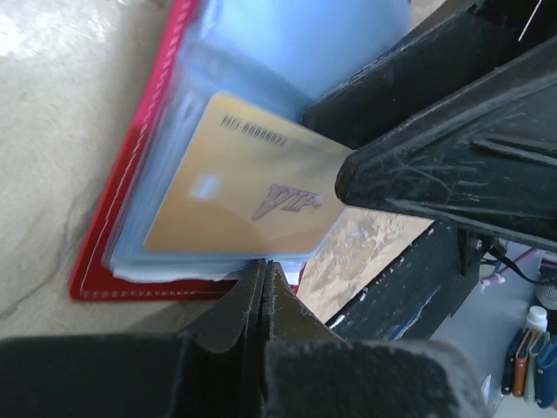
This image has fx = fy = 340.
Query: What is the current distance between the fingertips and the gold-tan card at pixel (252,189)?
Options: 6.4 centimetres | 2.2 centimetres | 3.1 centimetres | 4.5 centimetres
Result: 4.5 centimetres
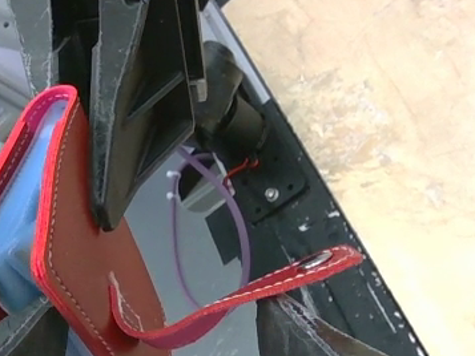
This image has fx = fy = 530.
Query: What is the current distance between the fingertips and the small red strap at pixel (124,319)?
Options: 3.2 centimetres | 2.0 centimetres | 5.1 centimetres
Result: 2.0 centimetres
